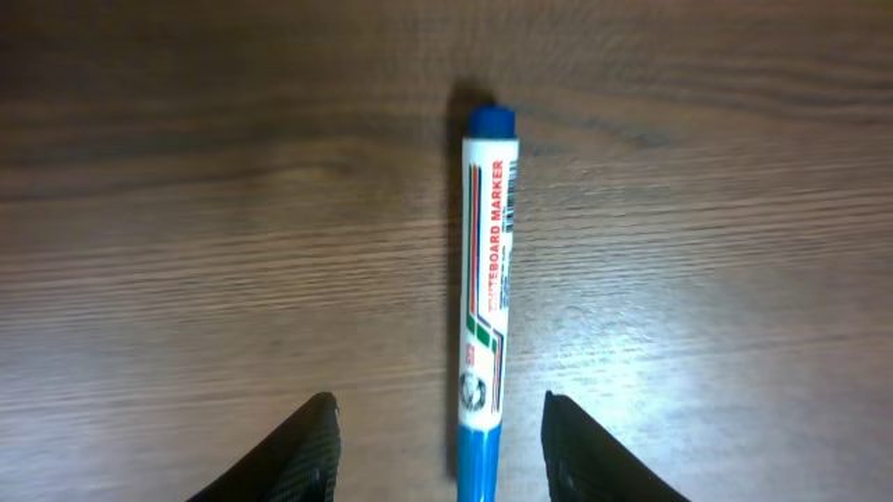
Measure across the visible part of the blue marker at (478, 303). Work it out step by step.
Real size: about 1.4 cm
Opposite edges: (461, 303), (508, 304)
Size in pixels = sqrt((508 - 461)^2 + (304 - 303)^2) = 47 px
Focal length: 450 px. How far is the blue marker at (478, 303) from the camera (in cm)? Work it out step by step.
Depth = focal length * real size / size in pixels = 450 * 1.4 / 47 = 13.4 cm
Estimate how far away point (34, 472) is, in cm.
15.7
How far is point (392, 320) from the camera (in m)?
0.15
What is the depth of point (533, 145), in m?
0.14
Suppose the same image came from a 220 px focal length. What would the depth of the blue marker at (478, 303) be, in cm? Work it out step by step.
Depth = focal length * real size / size in pixels = 220 * 1.4 / 47 = 6.6 cm
